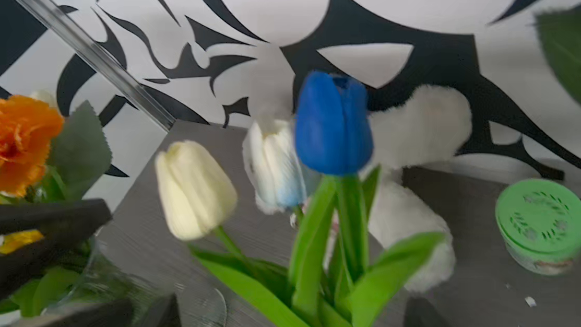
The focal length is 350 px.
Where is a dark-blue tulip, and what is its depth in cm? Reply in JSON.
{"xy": [332, 135], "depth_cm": 14.5}
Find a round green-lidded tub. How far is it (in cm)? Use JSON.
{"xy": [541, 216], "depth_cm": 30.5}
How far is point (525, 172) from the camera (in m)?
0.394
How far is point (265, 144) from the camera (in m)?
0.181
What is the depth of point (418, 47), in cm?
34.0
